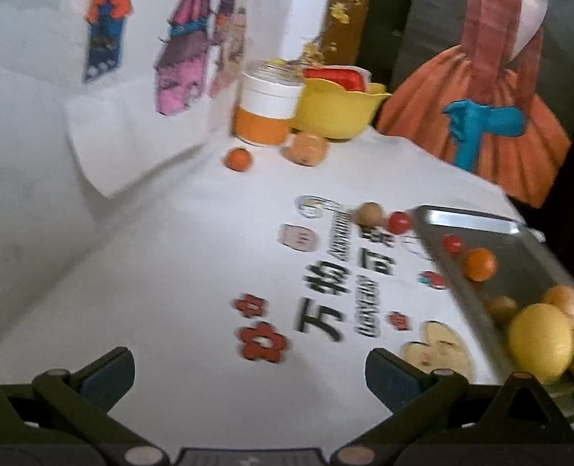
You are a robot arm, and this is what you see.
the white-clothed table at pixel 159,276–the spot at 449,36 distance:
904 mm
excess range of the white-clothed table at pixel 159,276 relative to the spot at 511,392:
152 mm
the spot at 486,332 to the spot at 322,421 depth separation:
79 mm
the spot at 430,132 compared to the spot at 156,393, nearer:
The spot at 156,393
